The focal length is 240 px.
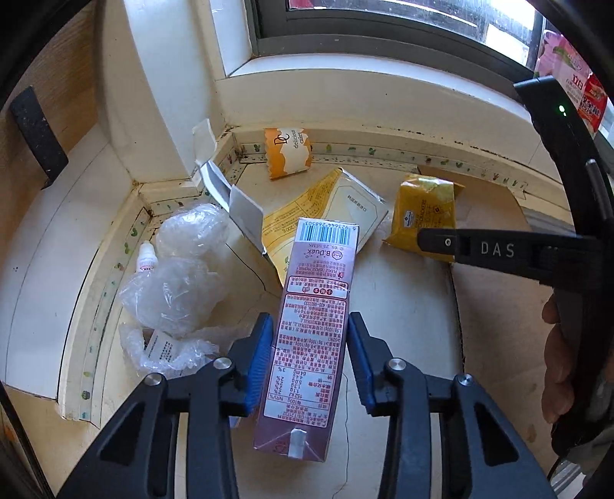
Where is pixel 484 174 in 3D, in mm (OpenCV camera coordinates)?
(253, -122, 248)

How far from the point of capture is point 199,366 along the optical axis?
126 millimetres

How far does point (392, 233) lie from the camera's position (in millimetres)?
197

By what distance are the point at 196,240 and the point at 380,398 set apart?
17.1 centimetres

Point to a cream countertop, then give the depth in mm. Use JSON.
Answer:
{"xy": [403, 307], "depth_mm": 178}

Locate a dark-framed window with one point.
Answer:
(384, 42)

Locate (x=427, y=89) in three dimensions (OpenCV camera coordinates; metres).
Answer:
(0.137, -0.192, 0.187)

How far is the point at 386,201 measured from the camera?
0.777ft

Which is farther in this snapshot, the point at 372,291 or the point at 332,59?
the point at 332,59

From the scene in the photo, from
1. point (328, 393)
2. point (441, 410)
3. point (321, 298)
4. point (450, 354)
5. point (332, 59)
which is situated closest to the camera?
point (441, 410)

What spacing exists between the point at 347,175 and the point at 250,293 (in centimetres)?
12.9

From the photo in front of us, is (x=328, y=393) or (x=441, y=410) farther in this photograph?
(x=328, y=393)

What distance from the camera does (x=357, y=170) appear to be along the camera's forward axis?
0.864 feet

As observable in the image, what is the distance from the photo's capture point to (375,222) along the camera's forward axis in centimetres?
19.1

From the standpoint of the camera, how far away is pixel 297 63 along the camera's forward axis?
0.209 metres

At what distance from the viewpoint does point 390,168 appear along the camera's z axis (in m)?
0.264

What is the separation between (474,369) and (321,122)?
0.984ft

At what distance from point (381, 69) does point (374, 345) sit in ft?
0.909

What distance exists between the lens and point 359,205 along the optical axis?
190 millimetres
